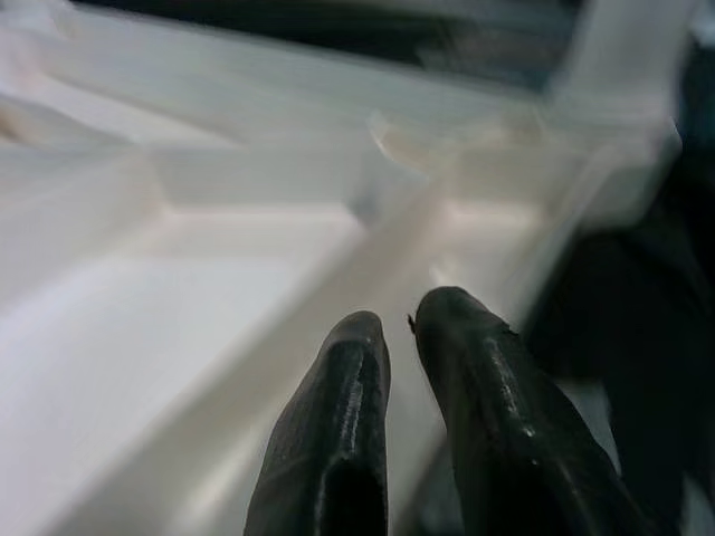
Question: Next: pixel (x=654, y=213) or pixel (x=483, y=439), which is closer to the camera?
Answer: pixel (x=483, y=439)

Question: Is pixel (x=324, y=414) or is pixel (x=651, y=289) the farther one from the camera?
Answer: pixel (x=651, y=289)

Question: Checking: how far is pixel (x=310, y=399) from my camera right now? Give it in millimetres. Digits only.
Answer: 66

